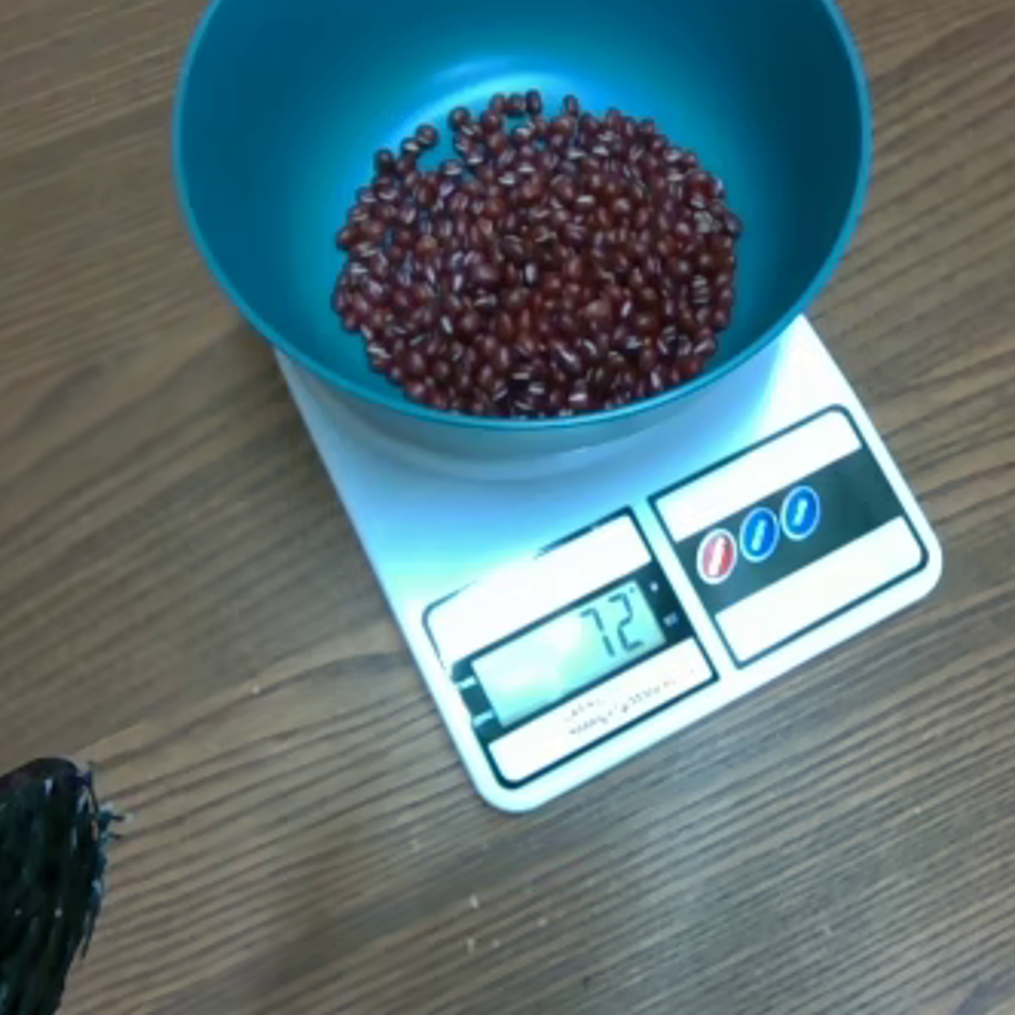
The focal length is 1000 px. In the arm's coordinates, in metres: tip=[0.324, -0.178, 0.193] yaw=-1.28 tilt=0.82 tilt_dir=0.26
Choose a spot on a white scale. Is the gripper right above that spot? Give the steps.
White scale: pixel (612, 588)
Where the gripper would land: (557, 832)
Gap right in the image ≈ 0.015 m
Gap up in the image ≈ 0.067 m
Image right, in the arm's axes = (cos(yaw), sin(yaw)) = (cos(-1.28), sin(-1.28)) = (0.287, -0.958)
Image up, in the arm's axes = (-sin(yaw), cos(yaw)) = (0.958, 0.287)
Move = gap right · image right + gap up · image up = 0.015 · (0.287, -0.958) + 0.067 · (0.958, 0.287) = (0.068, 0.005) m
Target = tip + move = (0.324, -0.178) + (0.068, 0.005) = (0.392, -0.173) m
Distance to move = √(0.068² + 0.005²) = 0.068 m
Lined up (within 0.02 m)? 0.068 ≥ 0.02, so no
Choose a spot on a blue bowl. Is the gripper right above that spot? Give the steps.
Blue bowl: pixel (386, 16)
Where the gripper would land: (557, 832)
Gap right in the image ≈ -0.054 m
Gap up in the image ≈ 0.224 m
Image right, in the arm's axes = (cos(yaw), sin(yaw)) = (cos(-1.28), sin(-1.28)) = (0.287, -0.958)
Image up, in the arm's axes = (-sin(yaw), cos(yaw)) = (0.958, 0.287)
Move = gap right · image right + gap up · image up = -0.054 · (0.287, -0.958) + 0.224 · (0.958, 0.287) = (0.199, 0.116) m
Target = tip + move = (0.324, -0.178) + (0.199, 0.116) = (0.523, -0.062) m
Distance to move = √(0.199² + 0.116²) = 0.230 m
Lined up (within 0.02 m)? 0.230 ≥ 0.02, so no
